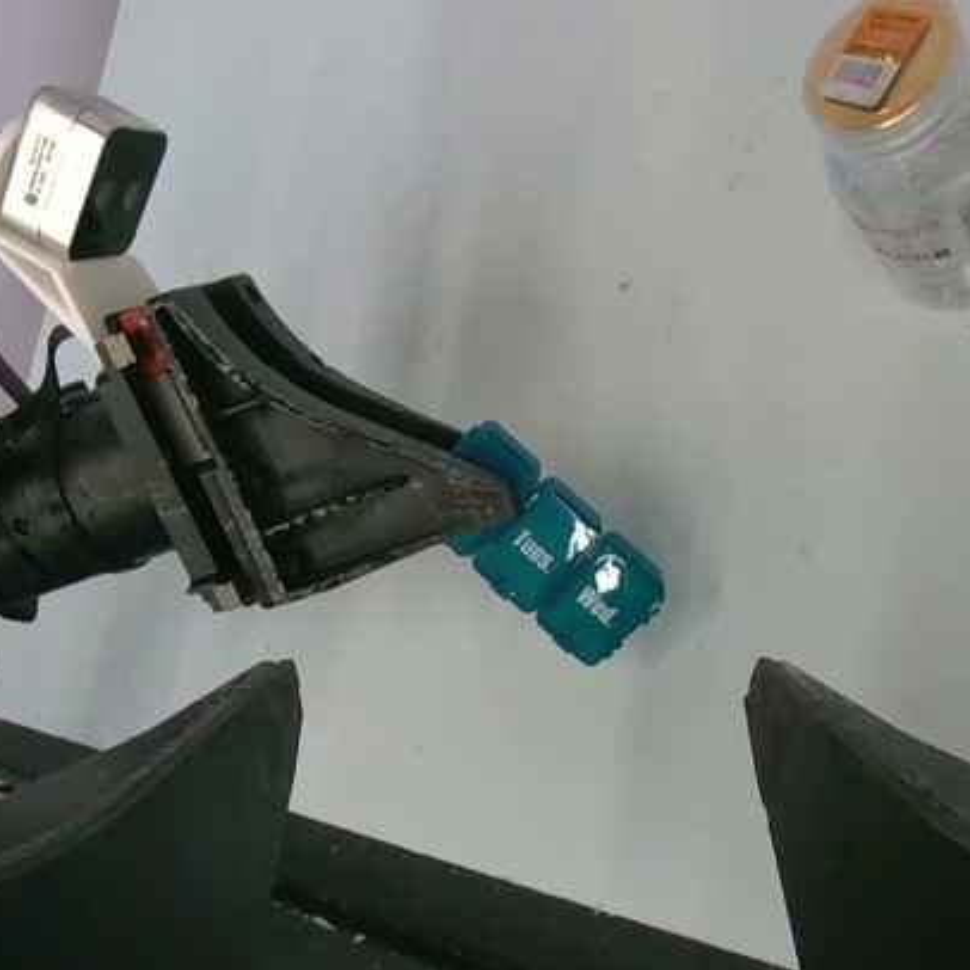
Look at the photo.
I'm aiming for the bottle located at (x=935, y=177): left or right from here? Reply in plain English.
In this image, the bottle located at (x=935, y=177) sits on the gripper's right.
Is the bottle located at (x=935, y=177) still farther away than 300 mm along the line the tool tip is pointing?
No
